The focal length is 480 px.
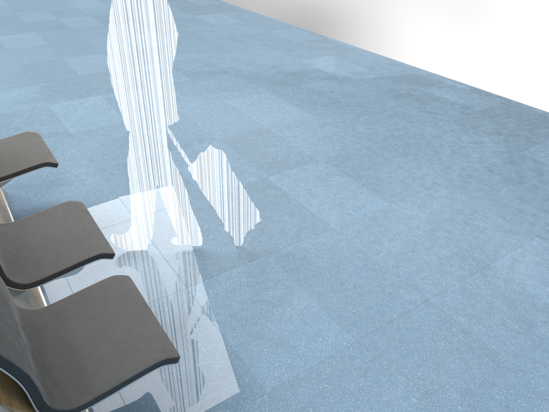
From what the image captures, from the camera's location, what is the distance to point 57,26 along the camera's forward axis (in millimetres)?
7037

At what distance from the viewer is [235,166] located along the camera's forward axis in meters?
3.54

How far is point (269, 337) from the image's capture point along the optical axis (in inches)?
85.5

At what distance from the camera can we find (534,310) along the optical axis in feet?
7.74

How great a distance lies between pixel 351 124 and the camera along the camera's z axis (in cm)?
426

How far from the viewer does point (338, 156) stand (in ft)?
12.2

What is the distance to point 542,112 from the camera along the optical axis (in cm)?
463

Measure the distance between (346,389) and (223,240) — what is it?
1.15 meters

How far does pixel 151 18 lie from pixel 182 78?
10.8 ft

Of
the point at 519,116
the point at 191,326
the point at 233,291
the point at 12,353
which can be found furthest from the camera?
the point at 519,116

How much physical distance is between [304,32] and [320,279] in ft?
18.0

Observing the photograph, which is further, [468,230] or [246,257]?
[468,230]

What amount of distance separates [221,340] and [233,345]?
0.19 feet

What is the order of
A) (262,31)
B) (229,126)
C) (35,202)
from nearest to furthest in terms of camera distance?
(35,202) → (229,126) → (262,31)

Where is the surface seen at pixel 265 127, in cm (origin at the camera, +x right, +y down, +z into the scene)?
(-8, -68, 414)

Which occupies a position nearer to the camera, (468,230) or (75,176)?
(468,230)

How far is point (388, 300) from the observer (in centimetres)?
239

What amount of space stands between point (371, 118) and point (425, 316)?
2486 millimetres

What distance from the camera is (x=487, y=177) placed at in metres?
3.50

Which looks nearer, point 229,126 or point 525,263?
point 525,263

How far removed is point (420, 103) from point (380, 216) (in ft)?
7.14

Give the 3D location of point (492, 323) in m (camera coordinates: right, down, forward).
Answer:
(1.05, 0.56, 2.28)

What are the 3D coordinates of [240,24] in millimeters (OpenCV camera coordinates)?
(-535, -2852, 7472)
